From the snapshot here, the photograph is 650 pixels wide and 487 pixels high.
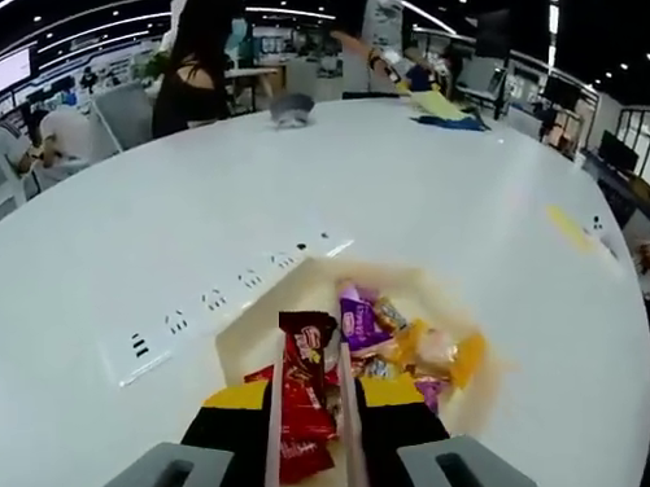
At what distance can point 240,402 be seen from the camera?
0.270ft

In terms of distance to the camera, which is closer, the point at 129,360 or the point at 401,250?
the point at 129,360

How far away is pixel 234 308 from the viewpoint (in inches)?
9.21

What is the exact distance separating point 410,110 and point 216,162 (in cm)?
86.0

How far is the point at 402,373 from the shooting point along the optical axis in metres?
0.186

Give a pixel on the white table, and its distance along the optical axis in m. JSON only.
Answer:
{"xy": [120, 232], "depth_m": 0.303}

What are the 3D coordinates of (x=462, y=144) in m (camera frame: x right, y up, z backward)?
(0.415, 0.298, -0.715)

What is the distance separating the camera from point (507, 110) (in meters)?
3.701

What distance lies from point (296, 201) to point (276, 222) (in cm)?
5.5

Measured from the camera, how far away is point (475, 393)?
18.1cm

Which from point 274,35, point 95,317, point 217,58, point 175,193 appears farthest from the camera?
point 274,35

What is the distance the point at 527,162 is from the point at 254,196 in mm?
893

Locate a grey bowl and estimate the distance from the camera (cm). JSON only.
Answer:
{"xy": [291, 112], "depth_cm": 62.8}

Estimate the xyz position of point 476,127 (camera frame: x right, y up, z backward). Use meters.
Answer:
(0.630, 0.478, -0.936)

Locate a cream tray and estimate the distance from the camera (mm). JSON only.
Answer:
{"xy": [247, 338], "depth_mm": 192}

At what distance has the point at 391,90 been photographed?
1209 millimetres

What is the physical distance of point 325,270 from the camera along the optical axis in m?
0.250

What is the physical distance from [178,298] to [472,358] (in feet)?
0.875

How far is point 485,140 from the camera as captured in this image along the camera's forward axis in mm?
821

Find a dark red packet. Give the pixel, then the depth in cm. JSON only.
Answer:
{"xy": [308, 330], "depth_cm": 18.8}

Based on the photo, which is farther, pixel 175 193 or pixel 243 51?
pixel 243 51
